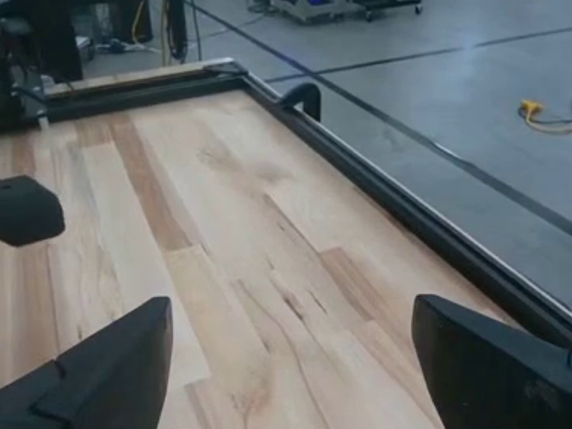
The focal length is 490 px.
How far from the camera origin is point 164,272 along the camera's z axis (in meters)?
0.428

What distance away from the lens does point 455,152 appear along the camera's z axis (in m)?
2.497

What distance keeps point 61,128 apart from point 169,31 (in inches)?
36.06

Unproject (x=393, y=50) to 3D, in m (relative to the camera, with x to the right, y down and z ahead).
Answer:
(0.802, -1.235, 3.819)

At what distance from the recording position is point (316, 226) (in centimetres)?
48.7

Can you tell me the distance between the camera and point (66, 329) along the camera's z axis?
369 mm

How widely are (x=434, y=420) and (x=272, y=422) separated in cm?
10.2

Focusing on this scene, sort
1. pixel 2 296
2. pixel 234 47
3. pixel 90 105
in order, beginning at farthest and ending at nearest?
pixel 234 47 → pixel 90 105 → pixel 2 296

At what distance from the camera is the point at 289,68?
138.87 inches

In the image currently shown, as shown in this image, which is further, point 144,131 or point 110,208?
point 144,131

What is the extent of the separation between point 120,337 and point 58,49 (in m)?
1.093

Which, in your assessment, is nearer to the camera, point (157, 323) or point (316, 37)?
point (157, 323)

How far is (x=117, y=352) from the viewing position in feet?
0.244

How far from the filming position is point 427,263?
44.2cm

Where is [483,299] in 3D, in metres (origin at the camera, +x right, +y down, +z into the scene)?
(0.156, 0.068, 0.404)

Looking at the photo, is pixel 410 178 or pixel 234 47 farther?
pixel 234 47

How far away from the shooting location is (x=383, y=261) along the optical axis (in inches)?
17.44

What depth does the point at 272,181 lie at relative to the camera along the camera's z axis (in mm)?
561

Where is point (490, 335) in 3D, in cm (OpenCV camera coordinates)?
(3.4, 2.0, 8.4)

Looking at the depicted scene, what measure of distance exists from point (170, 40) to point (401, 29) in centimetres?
324.1

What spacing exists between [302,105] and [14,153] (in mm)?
397

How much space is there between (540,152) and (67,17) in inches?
89.54

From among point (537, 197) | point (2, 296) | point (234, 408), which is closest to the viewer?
point (234, 408)
